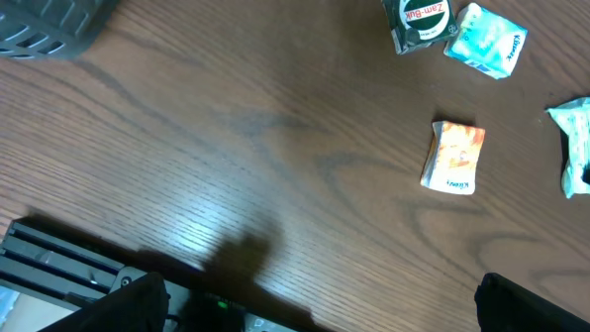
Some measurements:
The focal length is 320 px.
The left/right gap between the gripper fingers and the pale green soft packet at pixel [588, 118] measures 13 inches to the right.
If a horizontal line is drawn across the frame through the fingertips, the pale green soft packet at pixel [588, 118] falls above it.
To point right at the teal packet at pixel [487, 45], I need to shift 7 inches to the right and 2 inches up.
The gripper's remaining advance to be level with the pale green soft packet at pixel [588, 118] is 12 inches.
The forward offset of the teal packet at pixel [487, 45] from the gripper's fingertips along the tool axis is 12 inches.
